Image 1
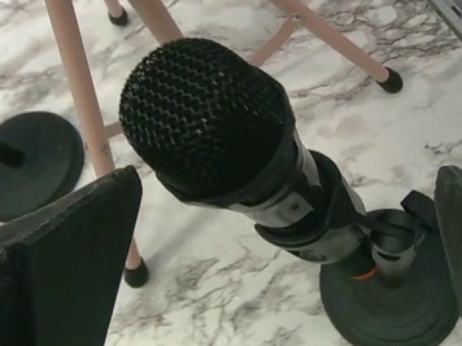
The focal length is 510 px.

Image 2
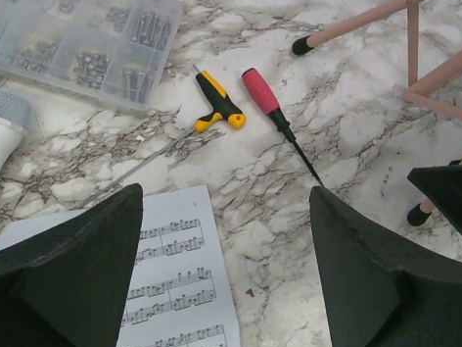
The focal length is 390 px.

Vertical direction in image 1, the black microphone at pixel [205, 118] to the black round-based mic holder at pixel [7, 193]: down.
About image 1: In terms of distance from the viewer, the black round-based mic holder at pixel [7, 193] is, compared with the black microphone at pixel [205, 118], farther.
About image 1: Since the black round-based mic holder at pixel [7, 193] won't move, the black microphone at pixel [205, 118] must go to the left in the image to meet it.
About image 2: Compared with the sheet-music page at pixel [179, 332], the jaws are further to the right in the image.
